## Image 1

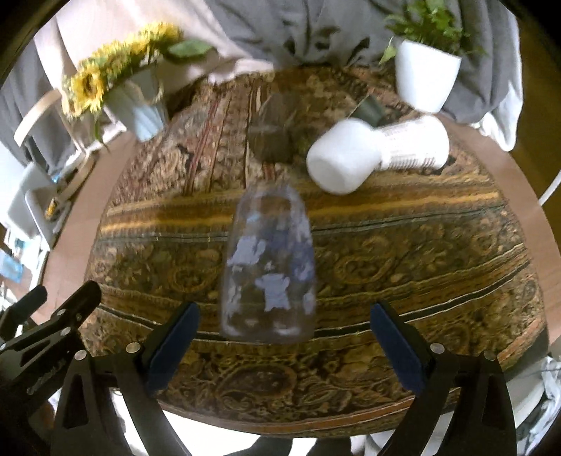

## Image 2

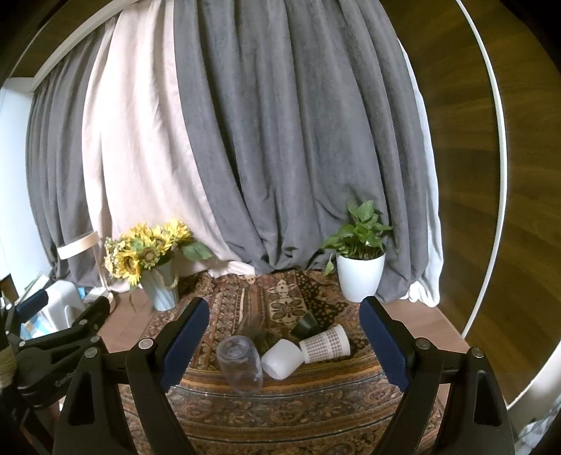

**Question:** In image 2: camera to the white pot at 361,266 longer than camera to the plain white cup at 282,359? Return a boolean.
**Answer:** True

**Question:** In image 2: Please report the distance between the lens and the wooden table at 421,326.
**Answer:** Approximately 17.7 in.

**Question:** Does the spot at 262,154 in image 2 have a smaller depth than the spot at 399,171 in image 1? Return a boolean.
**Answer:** False

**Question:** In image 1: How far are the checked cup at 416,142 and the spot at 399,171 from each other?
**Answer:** Approximately 2.0 in.

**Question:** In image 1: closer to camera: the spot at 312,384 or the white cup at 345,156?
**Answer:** The spot at 312,384.

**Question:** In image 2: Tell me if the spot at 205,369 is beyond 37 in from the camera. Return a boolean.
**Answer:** False

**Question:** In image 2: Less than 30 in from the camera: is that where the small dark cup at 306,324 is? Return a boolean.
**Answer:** True

